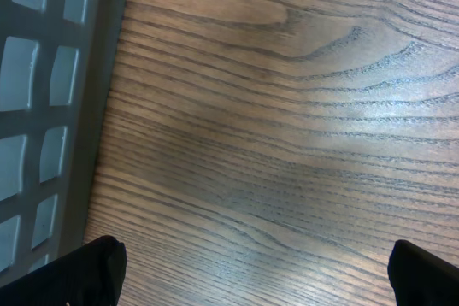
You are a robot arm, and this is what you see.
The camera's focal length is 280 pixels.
What is the distance between the camera and the grey basket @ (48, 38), in cm? No need to be exact. Leave out the unit.
11

How far should you strafe to line up with the grey basket, in cm? No need to be exact. Leave out the unit. Positive means right.
-8

Find the gripper-frame vertical offset from the pointing axis to the grey basket. In cm, please. No need to be exact. Leave out the unit. Positive means down.
-7

